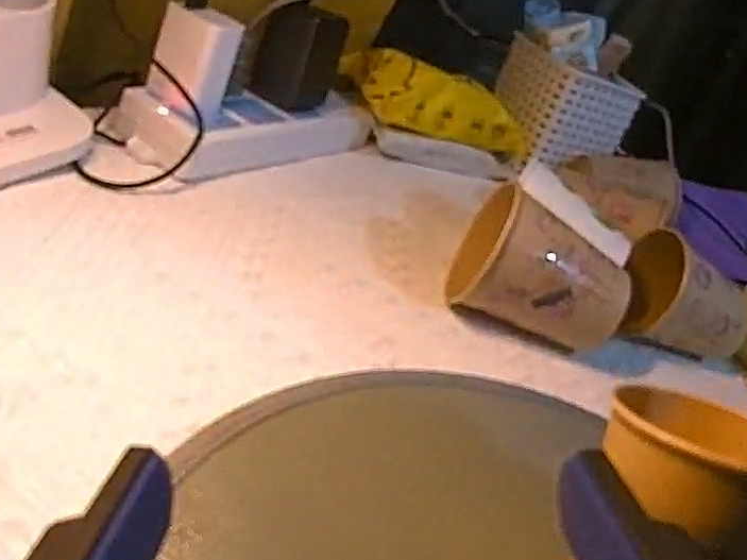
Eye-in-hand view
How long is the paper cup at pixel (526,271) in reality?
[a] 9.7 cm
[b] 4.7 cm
a
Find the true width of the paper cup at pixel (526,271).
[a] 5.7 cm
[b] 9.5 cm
a
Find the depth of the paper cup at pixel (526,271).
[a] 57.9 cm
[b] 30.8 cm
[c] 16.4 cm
b
